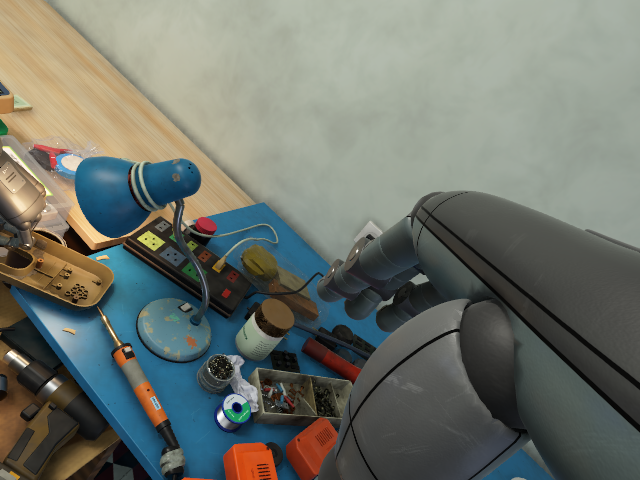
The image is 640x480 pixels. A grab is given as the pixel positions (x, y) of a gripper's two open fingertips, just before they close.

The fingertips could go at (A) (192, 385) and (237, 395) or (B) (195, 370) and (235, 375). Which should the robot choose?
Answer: B

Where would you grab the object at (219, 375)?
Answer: [[199, 360], [232, 387]]

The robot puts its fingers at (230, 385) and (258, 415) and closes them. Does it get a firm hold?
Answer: No

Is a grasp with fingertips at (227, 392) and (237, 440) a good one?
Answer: Yes

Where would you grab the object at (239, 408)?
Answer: [[214, 399], [245, 431]]

